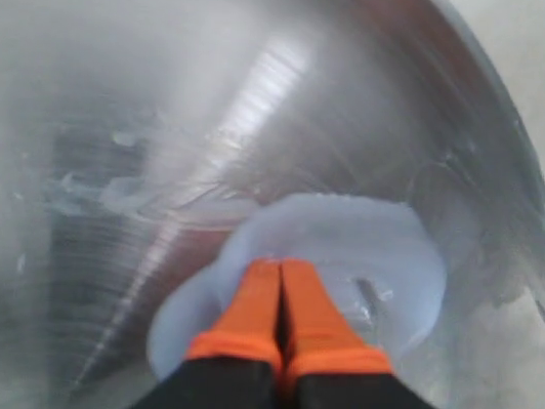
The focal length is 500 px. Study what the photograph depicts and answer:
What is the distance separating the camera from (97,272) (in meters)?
0.114

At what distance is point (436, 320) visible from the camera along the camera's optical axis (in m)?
0.142

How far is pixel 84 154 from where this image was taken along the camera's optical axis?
108 mm

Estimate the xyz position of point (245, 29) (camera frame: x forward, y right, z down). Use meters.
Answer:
(0.111, -0.006, -0.039)

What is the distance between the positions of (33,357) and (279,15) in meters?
0.093

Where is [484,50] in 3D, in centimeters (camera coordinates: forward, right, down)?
(13.4, 5.7, -4.1)

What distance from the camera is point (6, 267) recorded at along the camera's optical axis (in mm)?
109

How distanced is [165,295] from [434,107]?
8.1 cm

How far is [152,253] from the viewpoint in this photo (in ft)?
0.384

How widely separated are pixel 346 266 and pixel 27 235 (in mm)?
74

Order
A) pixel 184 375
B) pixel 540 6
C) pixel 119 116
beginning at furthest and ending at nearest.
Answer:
1. pixel 540 6
2. pixel 119 116
3. pixel 184 375

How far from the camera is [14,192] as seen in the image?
10.6cm

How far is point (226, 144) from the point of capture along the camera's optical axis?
0.383 ft

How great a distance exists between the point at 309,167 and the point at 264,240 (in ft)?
0.069

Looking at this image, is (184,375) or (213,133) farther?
(213,133)

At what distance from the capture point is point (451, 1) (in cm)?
12.8

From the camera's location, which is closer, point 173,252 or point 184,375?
point 184,375

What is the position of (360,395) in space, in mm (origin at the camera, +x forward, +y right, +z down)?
(70, 12, 25)

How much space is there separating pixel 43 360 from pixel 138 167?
4.7 centimetres

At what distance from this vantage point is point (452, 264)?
13.9 cm

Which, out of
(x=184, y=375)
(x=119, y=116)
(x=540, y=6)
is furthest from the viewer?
(x=540, y=6)

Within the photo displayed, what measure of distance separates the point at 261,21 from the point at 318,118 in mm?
27

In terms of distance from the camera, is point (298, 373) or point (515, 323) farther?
point (515, 323)
